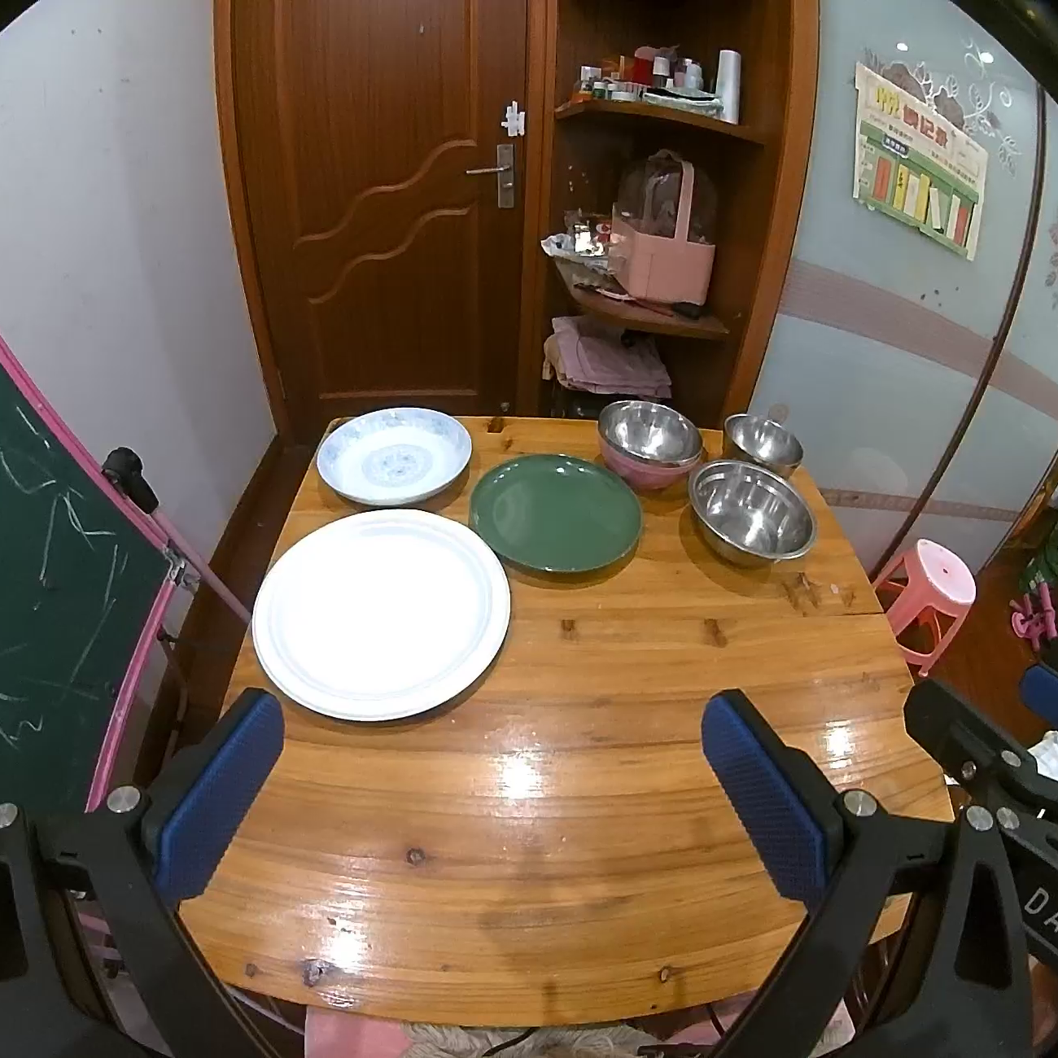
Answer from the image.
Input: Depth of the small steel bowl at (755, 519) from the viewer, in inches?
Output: The camera is 20.0 in from the small steel bowl at (755, 519).
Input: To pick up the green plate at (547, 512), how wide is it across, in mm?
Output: Maybe 179 mm.
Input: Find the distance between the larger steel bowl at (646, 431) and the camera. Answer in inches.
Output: Its depth is about 22.1 in.
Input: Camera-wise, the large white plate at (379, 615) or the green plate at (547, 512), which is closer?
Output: Closer: the large white plate
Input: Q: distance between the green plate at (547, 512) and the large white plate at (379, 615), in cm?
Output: Around 20.4 cm.
